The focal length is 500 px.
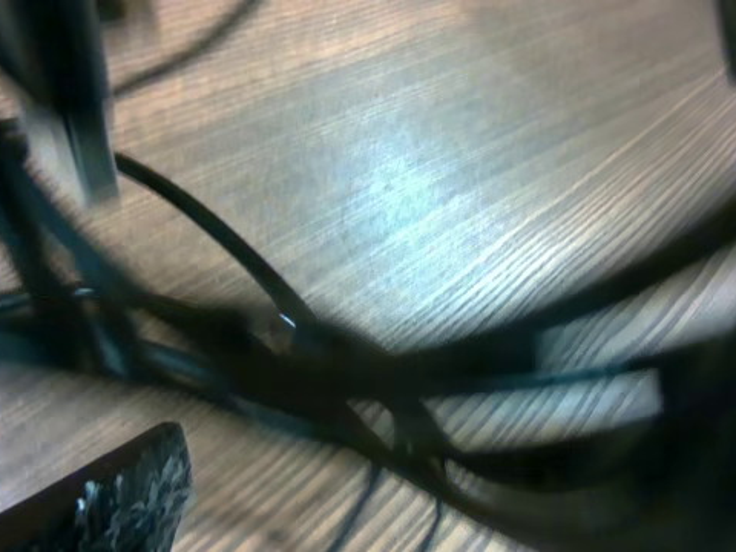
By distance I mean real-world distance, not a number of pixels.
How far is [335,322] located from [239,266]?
48mm

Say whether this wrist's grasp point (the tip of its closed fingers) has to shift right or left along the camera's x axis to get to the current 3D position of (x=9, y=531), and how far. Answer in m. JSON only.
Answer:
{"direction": "left", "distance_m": 0.045}

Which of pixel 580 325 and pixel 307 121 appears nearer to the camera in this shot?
pixel 307 121

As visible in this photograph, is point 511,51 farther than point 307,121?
Yes

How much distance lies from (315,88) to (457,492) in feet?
0.679

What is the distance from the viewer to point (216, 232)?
0.200 m

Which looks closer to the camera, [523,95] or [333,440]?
[333,440]

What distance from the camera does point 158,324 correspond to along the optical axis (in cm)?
18.6

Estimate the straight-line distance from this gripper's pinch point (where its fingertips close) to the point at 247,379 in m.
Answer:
0.118

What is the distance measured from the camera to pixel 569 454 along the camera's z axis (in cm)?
29.0

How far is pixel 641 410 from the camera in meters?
0.329

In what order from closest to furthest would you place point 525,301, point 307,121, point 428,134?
point 307,121, point 428,134, point 525,301

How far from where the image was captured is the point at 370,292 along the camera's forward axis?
0.232 m

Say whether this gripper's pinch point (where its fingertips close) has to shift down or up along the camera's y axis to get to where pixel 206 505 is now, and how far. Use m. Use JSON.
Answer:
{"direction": "down", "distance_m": 0.052}

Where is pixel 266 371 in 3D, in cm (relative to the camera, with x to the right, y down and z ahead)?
(-4.1, 3.9, 20.4)

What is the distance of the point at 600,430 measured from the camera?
1.002 feet

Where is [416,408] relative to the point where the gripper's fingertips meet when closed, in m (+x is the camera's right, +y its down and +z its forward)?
(0.019, 0.030, 0.143)

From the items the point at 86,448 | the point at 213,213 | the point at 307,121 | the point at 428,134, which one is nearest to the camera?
the point at 86,448

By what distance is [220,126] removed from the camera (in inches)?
8.08

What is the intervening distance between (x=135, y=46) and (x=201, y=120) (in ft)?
0.113

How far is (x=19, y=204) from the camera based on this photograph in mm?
169

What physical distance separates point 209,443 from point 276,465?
0.029 m

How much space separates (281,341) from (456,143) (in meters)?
0.143

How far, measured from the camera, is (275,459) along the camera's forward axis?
0.665 ft

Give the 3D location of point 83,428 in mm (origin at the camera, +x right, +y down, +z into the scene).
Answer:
(-96, 51, 172)

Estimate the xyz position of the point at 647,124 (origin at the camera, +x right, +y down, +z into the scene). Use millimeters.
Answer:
(215, -116, 369)

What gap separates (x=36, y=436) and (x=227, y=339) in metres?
0.067
